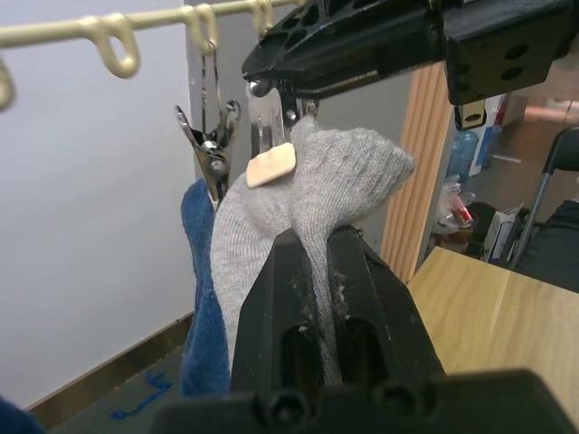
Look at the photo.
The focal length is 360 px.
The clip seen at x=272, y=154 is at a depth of 12 centimeters.
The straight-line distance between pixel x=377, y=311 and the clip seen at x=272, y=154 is 7 centimeters.
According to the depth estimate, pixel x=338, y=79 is 12 centimeters from the camera.
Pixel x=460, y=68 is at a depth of 11 centimeters.
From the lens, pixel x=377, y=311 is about 7 centimeters away.
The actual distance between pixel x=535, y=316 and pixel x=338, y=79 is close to 37 centimeters.
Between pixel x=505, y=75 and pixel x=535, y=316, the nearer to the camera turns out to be pixel x=505, y=75.
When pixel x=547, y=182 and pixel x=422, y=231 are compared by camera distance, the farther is pixel x=547, y=182.
